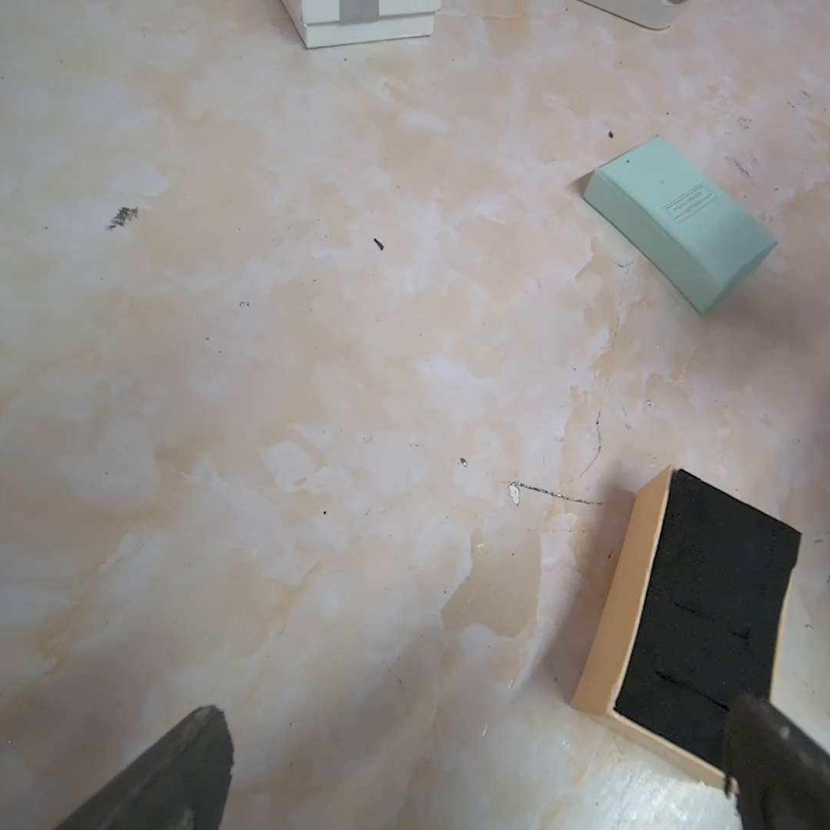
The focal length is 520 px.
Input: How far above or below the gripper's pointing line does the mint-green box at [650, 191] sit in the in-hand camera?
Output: 7.6 centimetres up
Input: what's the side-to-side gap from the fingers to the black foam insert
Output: 6.6 centimetres to the right
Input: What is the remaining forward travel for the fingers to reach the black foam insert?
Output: 4.6 centimetres
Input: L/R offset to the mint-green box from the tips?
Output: 8.3 centimetres to the right
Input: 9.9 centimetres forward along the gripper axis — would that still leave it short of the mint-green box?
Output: yep
